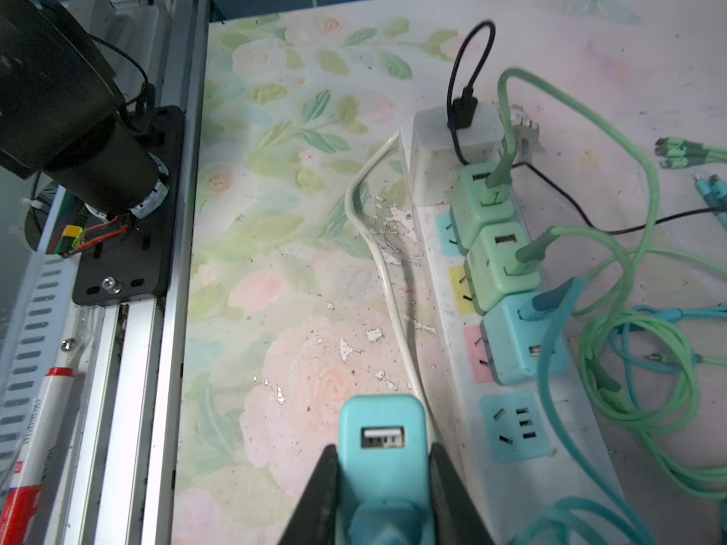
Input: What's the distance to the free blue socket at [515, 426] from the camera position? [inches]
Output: 6.8 in
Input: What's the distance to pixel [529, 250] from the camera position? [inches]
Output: 5.7 in
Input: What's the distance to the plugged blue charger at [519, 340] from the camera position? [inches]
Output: 5.9 in
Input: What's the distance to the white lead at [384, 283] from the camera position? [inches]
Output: 9.7 in
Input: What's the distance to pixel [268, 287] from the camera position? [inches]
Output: 10.1 in
